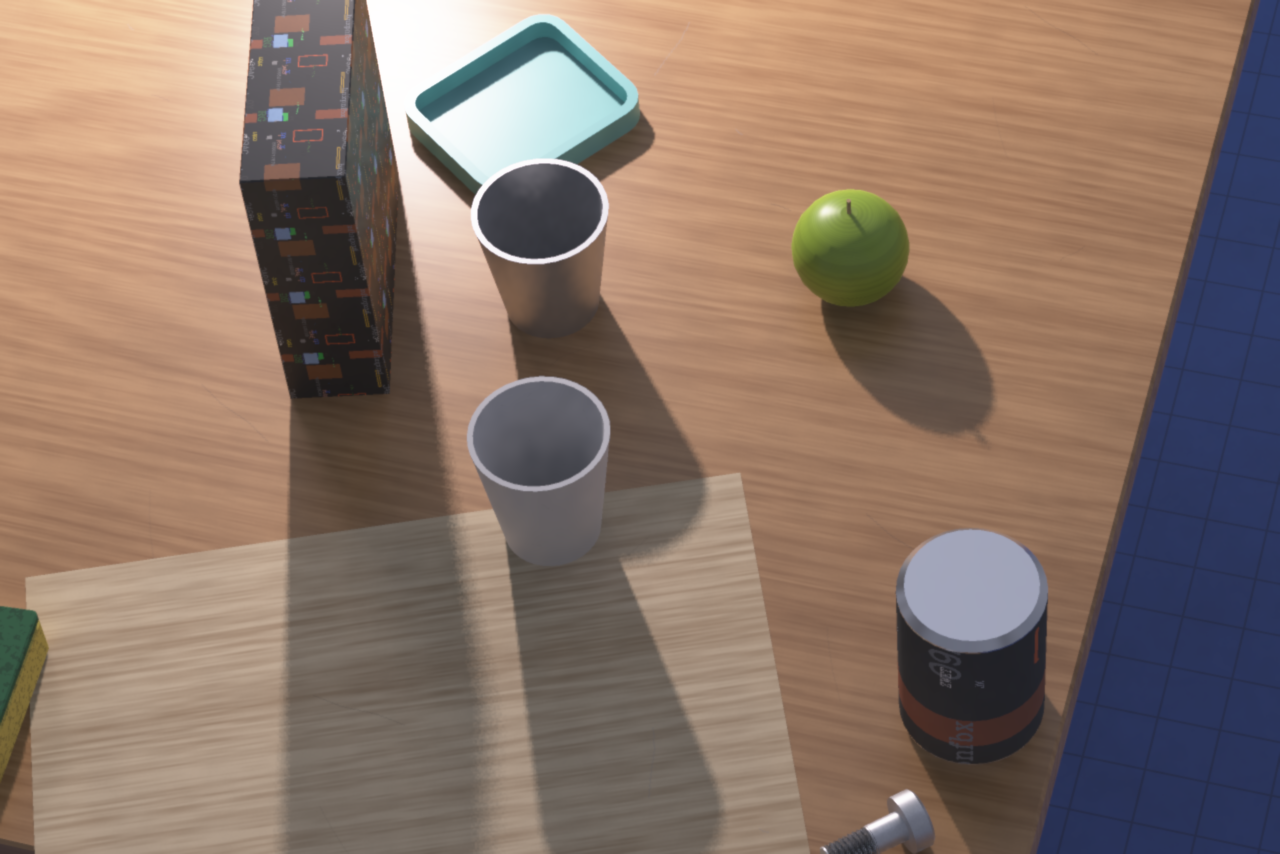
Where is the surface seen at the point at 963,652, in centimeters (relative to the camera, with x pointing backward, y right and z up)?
(-178.3, 15.6, -10.9)

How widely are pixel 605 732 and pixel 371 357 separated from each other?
261mm

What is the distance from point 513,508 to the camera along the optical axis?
1911 millimetres

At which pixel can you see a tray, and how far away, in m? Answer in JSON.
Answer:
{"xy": [522, 102], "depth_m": 2.159}

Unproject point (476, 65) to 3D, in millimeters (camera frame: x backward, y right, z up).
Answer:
(-2170, -96, 212)

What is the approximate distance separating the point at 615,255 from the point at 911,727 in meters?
0.365

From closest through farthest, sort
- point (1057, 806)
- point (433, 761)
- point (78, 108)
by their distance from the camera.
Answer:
point (433, 761) < point (78, 108) < point (1057, 806)

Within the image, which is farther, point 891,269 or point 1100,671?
point 1100,671

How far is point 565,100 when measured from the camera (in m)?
2.158

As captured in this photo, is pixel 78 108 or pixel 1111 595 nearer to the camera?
pixel 78 108

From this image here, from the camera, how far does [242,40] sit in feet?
7.249

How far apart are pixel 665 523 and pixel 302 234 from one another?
24.7cm

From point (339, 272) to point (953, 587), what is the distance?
382 mm

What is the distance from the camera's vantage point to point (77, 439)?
2035 millimetres

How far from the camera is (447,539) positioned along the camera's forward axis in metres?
1.976

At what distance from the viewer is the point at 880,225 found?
2.015 metres

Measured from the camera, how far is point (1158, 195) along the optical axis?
2086 millimetres

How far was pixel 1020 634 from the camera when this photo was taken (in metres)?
1.785
